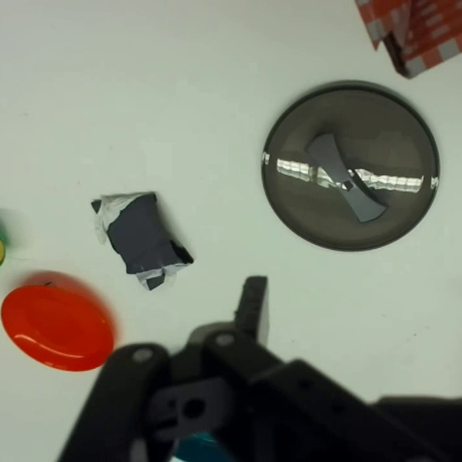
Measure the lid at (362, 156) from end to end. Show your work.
Real size ≈ 11.1 cm
Opposite edges: (286, 225), (414, 111)
Size in pixels = sqrt((414 - 286)^2 + (225 - 111)^2) = 171 px
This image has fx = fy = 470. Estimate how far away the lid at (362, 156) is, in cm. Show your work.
Depth = focal length * real size / size in pixels = 470 * 11.1 / 171 = 30.5 cm
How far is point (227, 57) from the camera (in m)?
0.28
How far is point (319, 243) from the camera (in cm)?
32.7
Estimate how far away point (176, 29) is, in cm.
27.2
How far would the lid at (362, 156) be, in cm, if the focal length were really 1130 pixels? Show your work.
Depth = focal length * real size / size in pixels = 1130 * 11.1 / 171 = 73.4 cm
